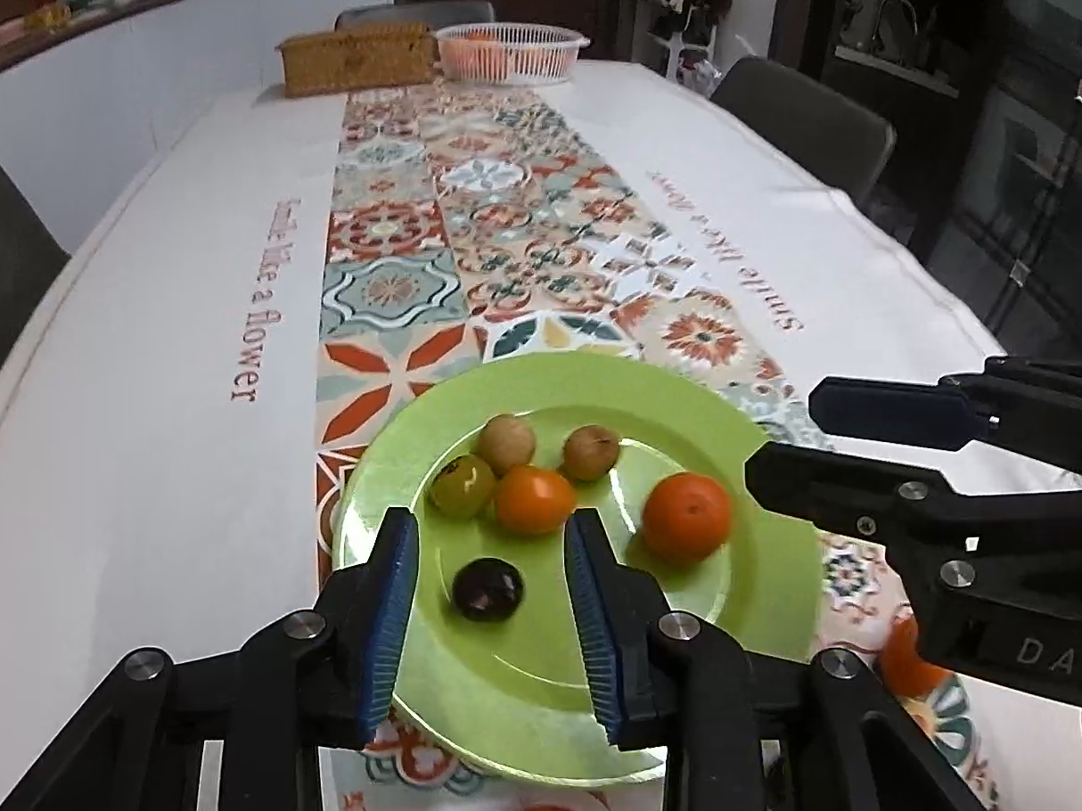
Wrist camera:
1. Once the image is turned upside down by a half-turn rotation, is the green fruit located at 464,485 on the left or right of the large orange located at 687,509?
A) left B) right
B
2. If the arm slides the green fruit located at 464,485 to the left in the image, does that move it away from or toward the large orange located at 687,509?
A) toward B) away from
B
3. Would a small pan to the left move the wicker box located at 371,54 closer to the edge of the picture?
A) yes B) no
B
